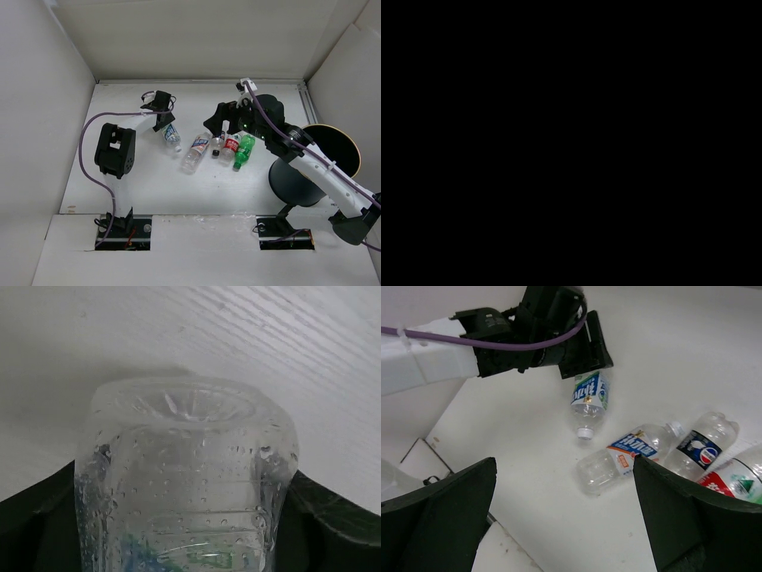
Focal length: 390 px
(1) depth from camera for the spot at pixel (x=359, y=416)
Round it.
Solution: ~8 inches
(2) depth from camera for the bottle at (x=187, y=506)
Round it.
Solution: ~5 inches
(3) depth from camera for the spot at pixel (x=344, y=464)
Round it.
Solution: ~8 inches
(4) depth from camera for the spot at pixel (x=42, y=392)
Round it.
Solution: ~6 inches
(5) depth from camera for the spot at pixel (x=311, y=293)
Round it.
Solution: ~7 inches
